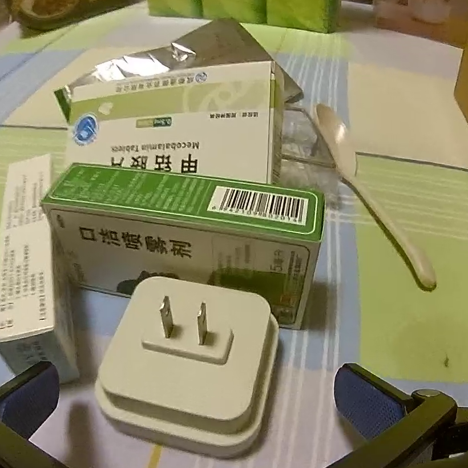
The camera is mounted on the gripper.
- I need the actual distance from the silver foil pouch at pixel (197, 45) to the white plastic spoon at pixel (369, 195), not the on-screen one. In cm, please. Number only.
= 15.1
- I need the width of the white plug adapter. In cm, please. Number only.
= 6.2
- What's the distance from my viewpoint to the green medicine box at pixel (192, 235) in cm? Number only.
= 16.3
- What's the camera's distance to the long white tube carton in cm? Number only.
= 16.6
